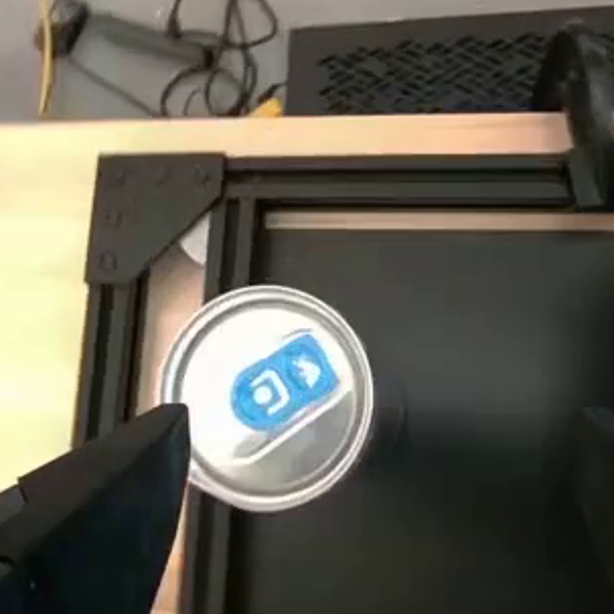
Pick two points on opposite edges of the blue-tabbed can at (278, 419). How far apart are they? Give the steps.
Physical size: about 5.4 cm
Edge pixels: (232, 289), (308, 501)
Size in pixels = sqrt((308 - 232)^2 + (501 - 289)^2) = 225 px
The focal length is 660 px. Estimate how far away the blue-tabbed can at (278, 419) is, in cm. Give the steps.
Distance = focal length * physical size / size in pixels = 660 * 5.4 / 225 = 15.8 cm
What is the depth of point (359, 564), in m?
0.272
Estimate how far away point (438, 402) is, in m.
0.278
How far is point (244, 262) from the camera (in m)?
0.289
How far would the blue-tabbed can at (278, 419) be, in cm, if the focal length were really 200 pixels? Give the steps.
Distance = focal length * physical size / size in pixels = 200 * 5.4 / 225 = 4.8 cm
